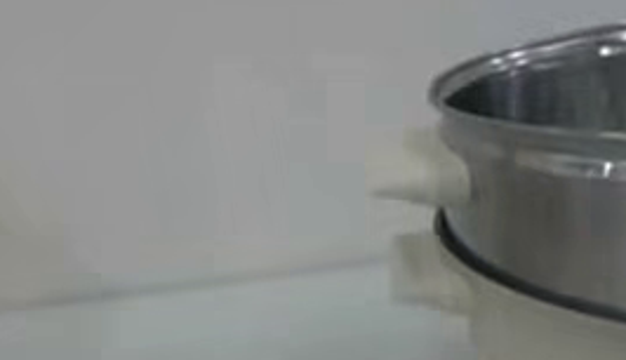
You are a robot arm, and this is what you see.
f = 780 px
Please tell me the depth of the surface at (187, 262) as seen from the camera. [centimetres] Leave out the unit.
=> 75
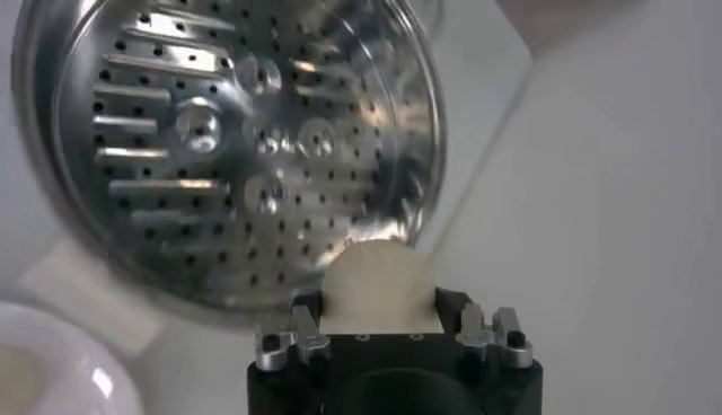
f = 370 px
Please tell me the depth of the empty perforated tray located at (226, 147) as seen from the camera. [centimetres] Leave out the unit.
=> 31
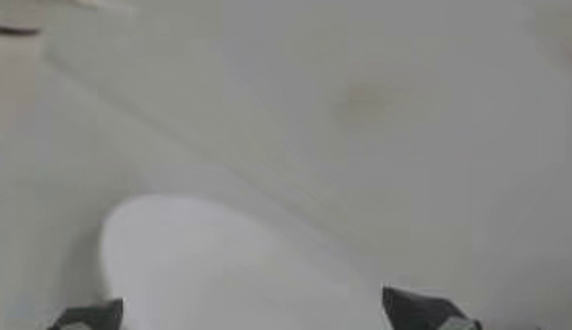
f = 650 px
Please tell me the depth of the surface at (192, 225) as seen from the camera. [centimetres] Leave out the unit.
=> 43
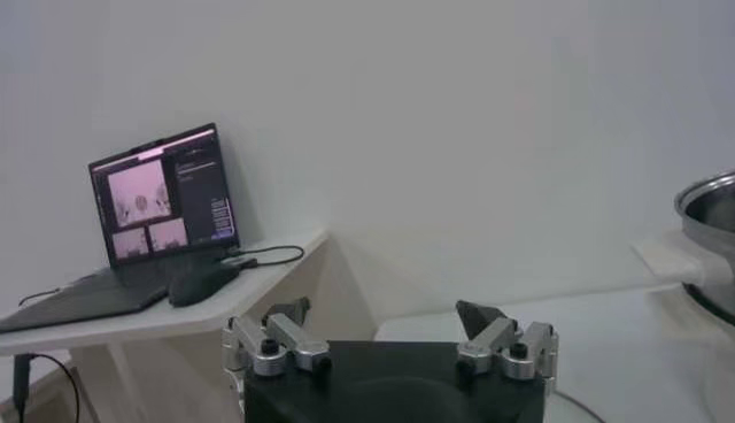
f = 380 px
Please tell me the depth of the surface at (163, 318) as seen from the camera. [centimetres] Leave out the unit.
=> 47
